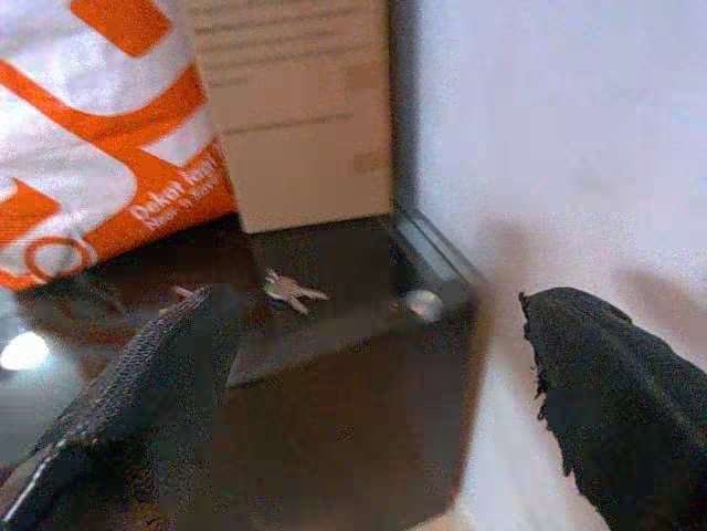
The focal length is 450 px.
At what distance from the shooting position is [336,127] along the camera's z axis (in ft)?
1.417

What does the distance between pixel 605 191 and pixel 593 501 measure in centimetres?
21.8

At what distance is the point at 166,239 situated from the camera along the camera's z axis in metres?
0.509

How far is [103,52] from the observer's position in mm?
370

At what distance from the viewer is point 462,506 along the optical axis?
71.6 centimetres

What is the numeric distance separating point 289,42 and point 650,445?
0.394m

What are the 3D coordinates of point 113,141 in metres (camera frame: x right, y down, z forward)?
(-0.221, -0.110, 0.409)

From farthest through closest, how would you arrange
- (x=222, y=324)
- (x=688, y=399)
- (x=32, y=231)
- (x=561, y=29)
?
(x=32, y=231) > (x=561, y=29) > (x=222, y=324) > (x=688, y=399)

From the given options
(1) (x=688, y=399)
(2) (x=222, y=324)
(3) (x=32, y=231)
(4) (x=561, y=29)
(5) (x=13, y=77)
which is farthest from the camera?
(3) (x=32, y=231)

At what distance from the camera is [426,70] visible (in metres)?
0.409

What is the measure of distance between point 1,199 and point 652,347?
50.1 centimetres

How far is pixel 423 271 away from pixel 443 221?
0.071m

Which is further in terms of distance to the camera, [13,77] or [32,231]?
[32,231]

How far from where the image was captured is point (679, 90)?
0.198m

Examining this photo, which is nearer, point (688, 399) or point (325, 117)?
point (688, 399)

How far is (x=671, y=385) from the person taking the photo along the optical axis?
0.211 ft

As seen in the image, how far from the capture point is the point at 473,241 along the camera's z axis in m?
0.427

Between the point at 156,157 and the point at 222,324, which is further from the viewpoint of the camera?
the point at 156,157

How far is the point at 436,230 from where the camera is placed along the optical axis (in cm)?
48.5

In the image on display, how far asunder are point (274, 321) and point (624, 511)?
0.346 metres

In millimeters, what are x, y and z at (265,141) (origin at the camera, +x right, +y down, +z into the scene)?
(-86, -116, 433)

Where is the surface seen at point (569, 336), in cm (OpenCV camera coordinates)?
(4.1, 1.4, 8.4)

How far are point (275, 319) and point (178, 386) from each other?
13.07 inches
